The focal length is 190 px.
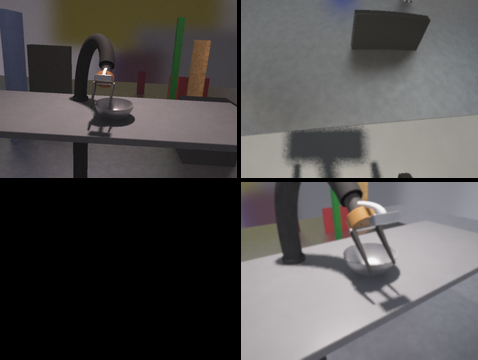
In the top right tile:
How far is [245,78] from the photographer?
118.6 cm

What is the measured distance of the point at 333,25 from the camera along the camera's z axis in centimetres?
161.2

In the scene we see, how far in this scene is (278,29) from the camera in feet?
4.986

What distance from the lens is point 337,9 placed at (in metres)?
1.773

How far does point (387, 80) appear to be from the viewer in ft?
4.351

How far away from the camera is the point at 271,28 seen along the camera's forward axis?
1.522 metres

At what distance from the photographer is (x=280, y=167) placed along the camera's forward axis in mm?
169

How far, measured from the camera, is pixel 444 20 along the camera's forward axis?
200.7cm

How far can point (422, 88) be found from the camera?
4.412 ft
